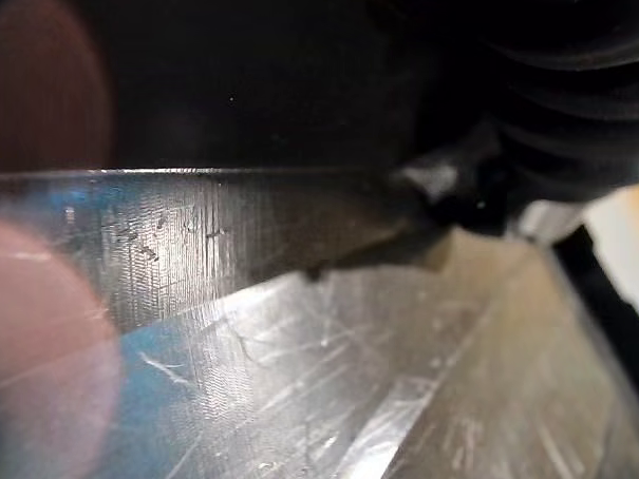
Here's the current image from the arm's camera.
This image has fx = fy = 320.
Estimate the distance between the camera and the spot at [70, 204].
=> about 2.9 inches
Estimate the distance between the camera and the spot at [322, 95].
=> about 3.8 inches
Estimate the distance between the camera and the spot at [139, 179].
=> about 3.2 inches
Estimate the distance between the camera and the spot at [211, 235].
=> about 3.5 inches
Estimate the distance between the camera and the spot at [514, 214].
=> about 4.6 inches
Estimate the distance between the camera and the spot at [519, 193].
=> about 4.4 inches
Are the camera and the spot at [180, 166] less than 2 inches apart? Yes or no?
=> no
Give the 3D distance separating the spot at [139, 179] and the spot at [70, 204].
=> about 0.6 inches
